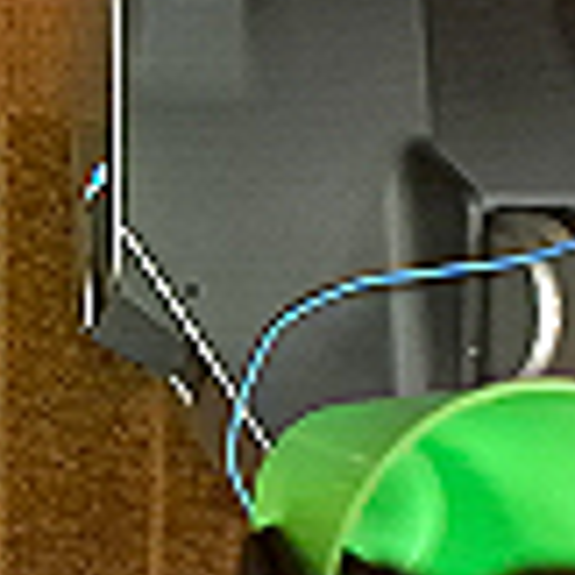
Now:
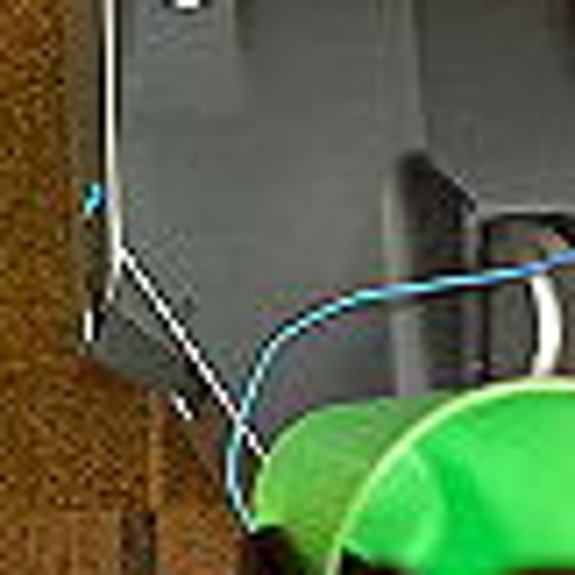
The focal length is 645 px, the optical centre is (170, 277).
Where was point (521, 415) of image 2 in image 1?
on the gripper
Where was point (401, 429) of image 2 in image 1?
on the gripper
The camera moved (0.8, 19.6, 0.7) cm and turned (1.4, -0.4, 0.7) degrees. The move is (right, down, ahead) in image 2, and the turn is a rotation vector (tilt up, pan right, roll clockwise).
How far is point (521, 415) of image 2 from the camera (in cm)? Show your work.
Match in image 1: it moves with the camera, so can't triangulate
Depth by eye ~ 15.5 cm
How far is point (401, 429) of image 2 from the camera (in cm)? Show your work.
Match in image 1: it moves with the camera, so can't triangulate
Depth by eye ~ 14.2 cm
